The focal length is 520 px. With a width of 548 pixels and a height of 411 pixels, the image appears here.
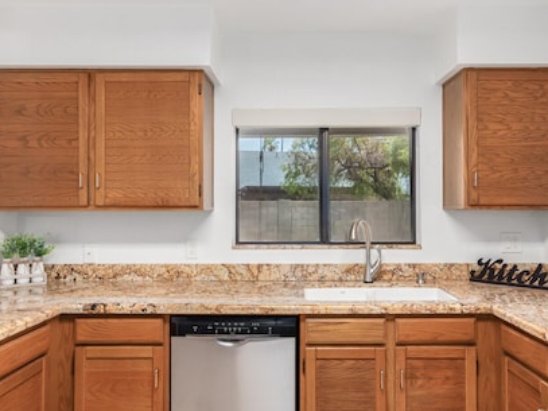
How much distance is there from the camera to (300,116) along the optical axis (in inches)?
123

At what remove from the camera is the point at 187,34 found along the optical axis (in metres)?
2.70

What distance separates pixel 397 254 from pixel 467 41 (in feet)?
4.10

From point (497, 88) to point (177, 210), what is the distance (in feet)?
6.11

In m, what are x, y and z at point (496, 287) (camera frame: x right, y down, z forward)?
(1.21, 0.45, 2.78)

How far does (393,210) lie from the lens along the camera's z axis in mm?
3226

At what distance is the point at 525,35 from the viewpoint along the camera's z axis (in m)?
2.69

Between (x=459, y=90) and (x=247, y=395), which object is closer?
(x=247, y=395)

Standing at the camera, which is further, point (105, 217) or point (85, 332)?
point (105, 217)

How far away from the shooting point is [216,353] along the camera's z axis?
2.38m

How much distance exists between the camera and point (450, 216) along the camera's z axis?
3099 mm

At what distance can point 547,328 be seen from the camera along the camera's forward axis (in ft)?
6.08

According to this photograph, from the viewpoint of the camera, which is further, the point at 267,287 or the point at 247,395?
the point at 267,287

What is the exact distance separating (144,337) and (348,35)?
2.07m

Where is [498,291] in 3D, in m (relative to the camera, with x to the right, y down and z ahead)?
(1.16, 0.44, 2.65)

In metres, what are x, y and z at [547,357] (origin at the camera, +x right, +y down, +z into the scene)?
(1.01, 0.56, 1.88)

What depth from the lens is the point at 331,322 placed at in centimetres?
238

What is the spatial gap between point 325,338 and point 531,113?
1.62 metres

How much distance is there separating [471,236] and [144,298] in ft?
6.31

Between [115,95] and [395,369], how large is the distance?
1983 mm

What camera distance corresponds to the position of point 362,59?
3113 millimetres
